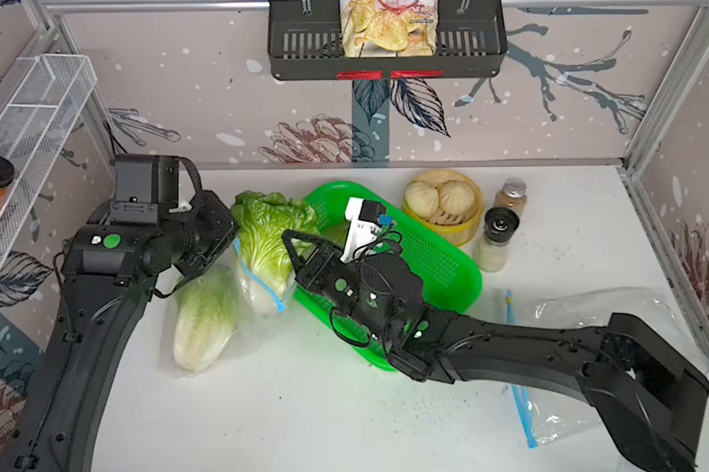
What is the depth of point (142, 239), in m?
0.505
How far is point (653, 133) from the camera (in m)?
1.196
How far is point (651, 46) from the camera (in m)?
1.086
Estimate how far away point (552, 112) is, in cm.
120.9
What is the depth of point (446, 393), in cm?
89.6
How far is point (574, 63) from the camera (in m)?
1.115
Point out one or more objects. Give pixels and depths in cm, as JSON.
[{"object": "brown spice shaker", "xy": [513, 196], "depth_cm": 104.0}, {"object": "white wire shelf", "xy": [24, 121], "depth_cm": 87.2}, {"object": "black lid spice shaker", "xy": [501, 221], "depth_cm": 98.4}, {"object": "black hanging wire basket", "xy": [304, 36], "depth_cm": 96.6}]
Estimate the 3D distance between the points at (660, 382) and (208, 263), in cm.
51.2
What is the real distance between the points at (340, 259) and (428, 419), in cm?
34.9
